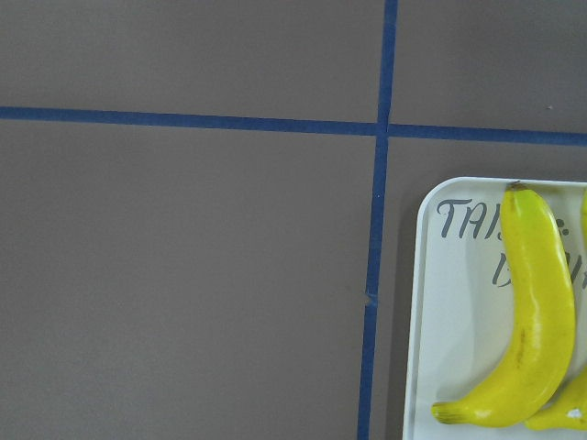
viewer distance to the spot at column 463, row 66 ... 329 mm.
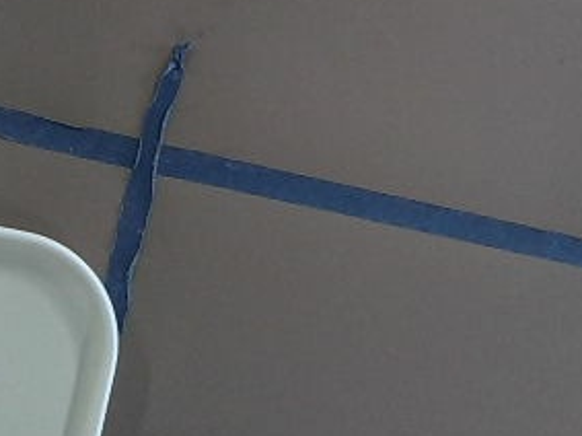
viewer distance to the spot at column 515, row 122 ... 334 mm.
